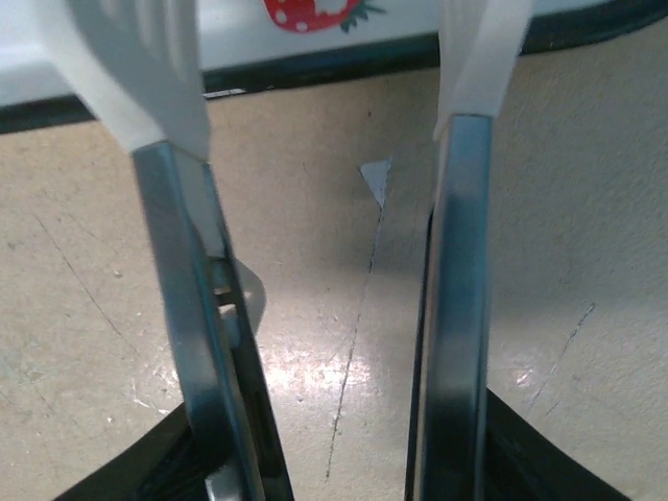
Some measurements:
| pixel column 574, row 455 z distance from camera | 5.2 inches |
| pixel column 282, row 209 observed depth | 5.2 inches |
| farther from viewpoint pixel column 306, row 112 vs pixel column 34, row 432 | Pixel column 34, row 432 |
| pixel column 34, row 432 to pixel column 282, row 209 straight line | 5.6 inches |
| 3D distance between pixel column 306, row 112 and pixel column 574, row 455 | 5.5 inches |
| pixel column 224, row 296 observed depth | 2.8 inches |
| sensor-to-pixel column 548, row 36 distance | 4.1 inches |
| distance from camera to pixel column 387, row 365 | 5.3 inches |
